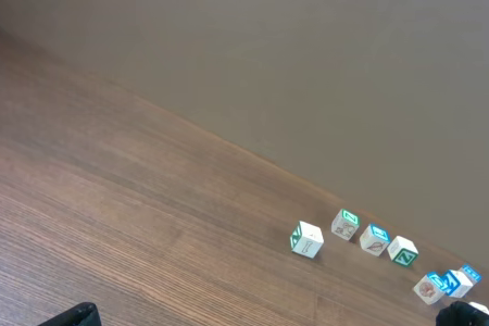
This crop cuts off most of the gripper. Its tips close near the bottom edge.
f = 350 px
> Measure the gap from the fingertips to the whitish double block seen at <308, 235>.
0.335 metres.
> Check whether the pale cube seen at <430, 287> lies right of the TCP.
Yes.
> What's the sideways correction so the jaws line up with the picture cube seen at <375, 239>?
0.142 metres right.
> How much further along its pointing direction must the tool tip go to reach the level of the pale cube seen at <430, 287>?
0.303 metres.
